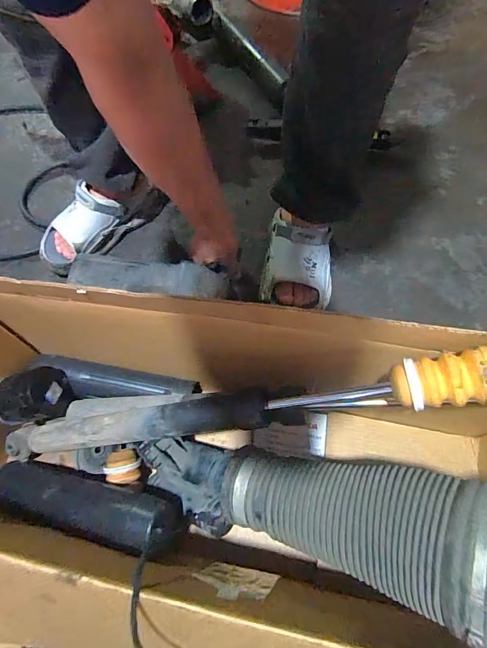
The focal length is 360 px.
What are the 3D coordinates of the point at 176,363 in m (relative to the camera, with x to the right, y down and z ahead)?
(-0.103, 0.059, 0.553)

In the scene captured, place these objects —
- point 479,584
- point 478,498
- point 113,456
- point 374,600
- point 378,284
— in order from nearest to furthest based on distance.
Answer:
1. point 479,584
2. point 478,498
3. point 374,600
4. point 113,456
5. point 378,284

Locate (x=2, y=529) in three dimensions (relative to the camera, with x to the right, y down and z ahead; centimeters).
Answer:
(-28.2, 23.9, 42.0)

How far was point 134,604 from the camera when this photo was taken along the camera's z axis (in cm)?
29.9

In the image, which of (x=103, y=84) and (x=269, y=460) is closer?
(x=103, y=84)

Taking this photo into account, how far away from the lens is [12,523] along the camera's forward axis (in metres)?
0.43

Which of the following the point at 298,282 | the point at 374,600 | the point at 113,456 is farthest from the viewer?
the point at 298,282

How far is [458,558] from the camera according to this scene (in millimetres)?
282

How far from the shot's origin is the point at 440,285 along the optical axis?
2.306ft

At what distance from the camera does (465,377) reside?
340 millimetres

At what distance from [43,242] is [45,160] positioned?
349 mm

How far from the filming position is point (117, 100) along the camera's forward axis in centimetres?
32.4

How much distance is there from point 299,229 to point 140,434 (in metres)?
0.41

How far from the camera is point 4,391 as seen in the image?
1.692ft

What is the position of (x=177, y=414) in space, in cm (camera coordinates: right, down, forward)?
(-8.1, 11.0, 44.3)

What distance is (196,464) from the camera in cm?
46.7

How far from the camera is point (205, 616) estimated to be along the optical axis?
0.976 feet

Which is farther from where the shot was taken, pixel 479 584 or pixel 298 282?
pixel 298 282

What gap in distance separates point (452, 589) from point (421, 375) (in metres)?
0.17

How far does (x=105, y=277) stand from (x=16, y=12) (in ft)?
1.18

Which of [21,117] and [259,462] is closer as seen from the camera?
[259,462]

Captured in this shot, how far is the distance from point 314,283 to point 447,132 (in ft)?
1.97

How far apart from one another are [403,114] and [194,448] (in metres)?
0.97
